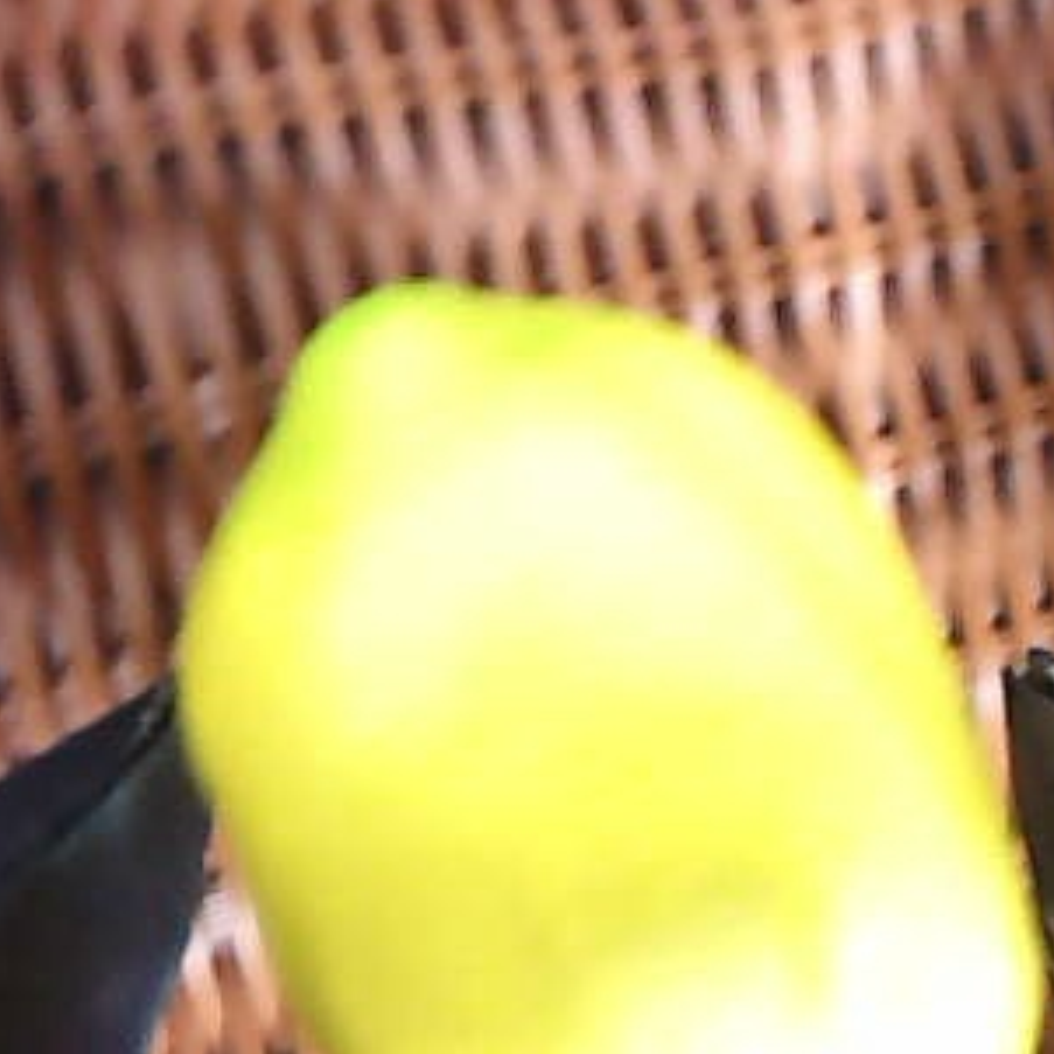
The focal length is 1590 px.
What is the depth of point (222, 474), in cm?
14.8
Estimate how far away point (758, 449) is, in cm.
11.1
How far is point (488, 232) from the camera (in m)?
0.150
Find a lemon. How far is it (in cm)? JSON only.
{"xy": [590, 761], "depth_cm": 9.7}
